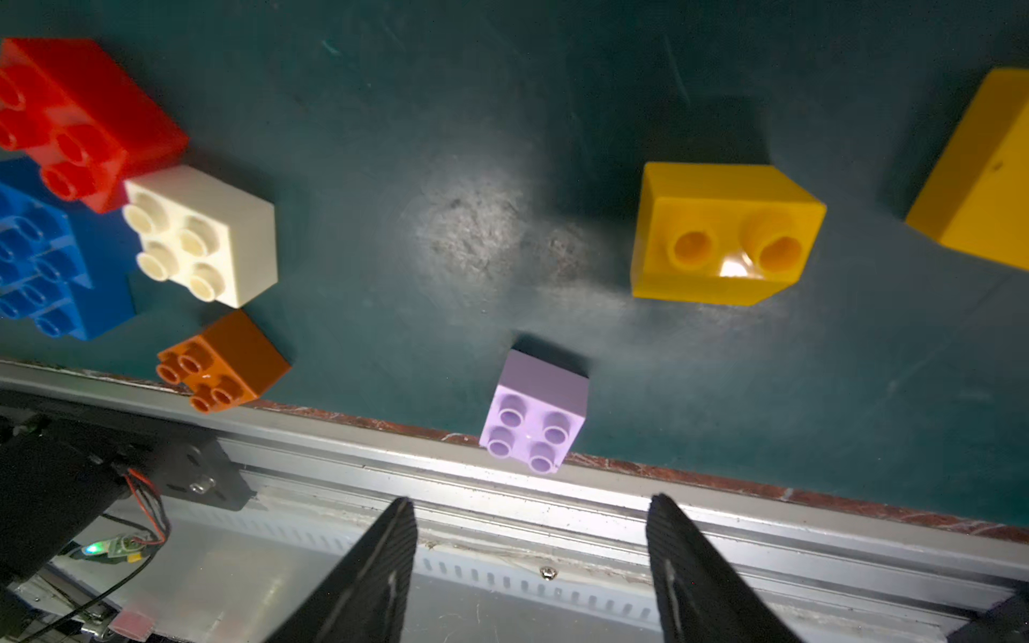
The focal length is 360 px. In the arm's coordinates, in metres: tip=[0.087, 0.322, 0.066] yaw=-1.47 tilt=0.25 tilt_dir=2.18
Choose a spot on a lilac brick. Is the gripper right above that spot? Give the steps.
Lilac brick: at (536, 411)
Spot straight below the gripper: (545, 416)
Offset right in the picture ≈ -0.003 m
Offset up in the picture ≈ 0.001 m
Picture right, in the arm's axes = (cos(yaw), sin(yaw)) = (cos(-1.47), sin(-1.47)) = (0.101, -0.995)
Picture up, in the arm's axes = (-sin(yaw), cos(yaw)) = (0.995, 0.101)
Move = offset right * picture right + offset up * picture up = -0.003 * (0.101, -0.995) + 0.001 * (0.995, 0.101) = (0.001, 0.003) m
New position = tip + move = (0.087, 0.322) + (0.001, 0.003) = (0.088, 0.325) m
Length of the move = sqrt(0.001^2 + 0.003^2) = 0.003 m
Lined up (within 0.02 m)? 0.003 < 0.02, so yes
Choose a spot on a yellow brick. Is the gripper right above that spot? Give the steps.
Yellow brick: at (723, 234)
Spot straight below the gripper: (545, 416)
Offset right in the picture ≈ 0.036 m
Offset up in the picture ≈ 0.067 m
Picture right, in the arm's axes = (cos(yaw), sin(yaw)) = (cos(-1.47), sin(-1.47)) = (0.101, -0.995)
Picture up, in the arm's axes = (-sin(yaw), cos(yaw)) = (0.995, 0.101)
Move = offset right * picture right + offset up * picture up = 0.036 * (0.101, -0.995) + 0.067 * (0.995, 0.101) = (0.070, -0.029) m
New position = tip + move = (0.087, 0.322) + (0.070, -0.029) = (0.157, 0.293) m
Length of the move = sqrt(0.070^2 + (-0.029)^2) = 0.076 m
Lined up (within 0.02 m)? 0.076 >= 0.02, so no
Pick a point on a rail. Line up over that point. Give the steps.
Rail: at (723, 533)
Spot straight below the gripper: (545, 416)
Offset right in the picture ≈ 0.086 m
Offset up in the picture ≈ -0.083 m
Picture right, in the arm's axes = (cos(yaw), sin(yaw)) = (cos(-1.47), sin(-1.47)) = (0.101, -0.995)
Picture up, in the arm's axes = (-sin(yaw), cos(yaw)) = (0.995, 0.101)
Move = offset right * picture right + offset up * picture up = 0.086 * (0.101, -0.995) + (-0.083) * (0.995, 0.101) = (-0.074, -0.094) m
New position = tip + move = (0.087, 0.322) + (-0.074, -0.094) = (0.013, 0.228) m
Length of the move = sqrt((-0.074)^2 + (-0.094)^2) = 0.120 m
Already lined up (within 0.02 m)? 0.120 >= 0.02, so no
